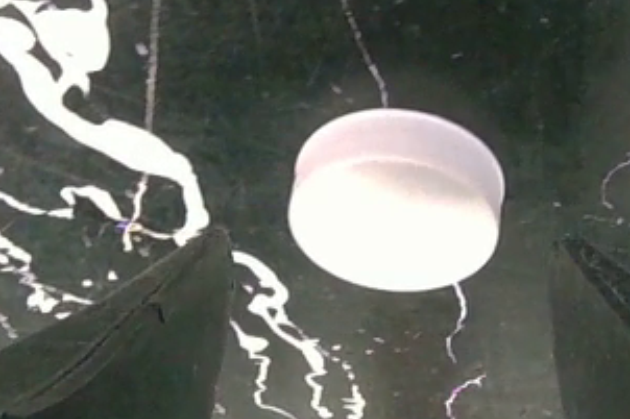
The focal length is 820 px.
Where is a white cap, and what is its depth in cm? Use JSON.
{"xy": [397, 190], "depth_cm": 14.3}
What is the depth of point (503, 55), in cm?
13.4
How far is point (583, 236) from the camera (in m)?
0.165
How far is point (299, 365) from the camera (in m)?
0.214
